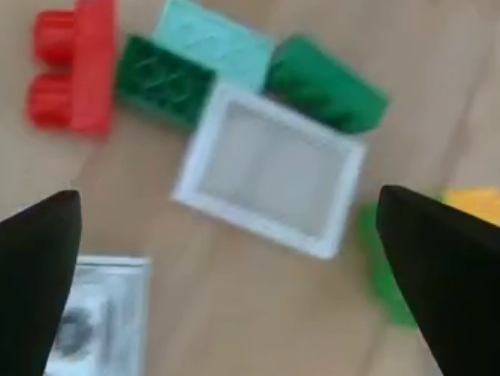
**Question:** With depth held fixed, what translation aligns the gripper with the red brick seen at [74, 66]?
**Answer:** Left: 59 millimeters / up: 3 millimeters.

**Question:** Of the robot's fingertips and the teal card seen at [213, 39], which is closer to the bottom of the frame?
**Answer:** The robot's fingertips.

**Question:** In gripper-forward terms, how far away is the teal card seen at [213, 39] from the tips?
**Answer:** Around 161 millimeters.

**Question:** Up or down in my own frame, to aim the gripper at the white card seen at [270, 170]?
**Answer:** Down.

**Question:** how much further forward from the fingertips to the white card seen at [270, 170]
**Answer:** Around 127 millimeters.

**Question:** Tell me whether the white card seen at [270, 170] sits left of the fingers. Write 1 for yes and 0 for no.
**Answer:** 0

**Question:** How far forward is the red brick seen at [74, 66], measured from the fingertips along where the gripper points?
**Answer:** Around 116 millimeters.

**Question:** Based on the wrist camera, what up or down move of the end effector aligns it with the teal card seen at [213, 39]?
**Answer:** Up: 7 millimeters.

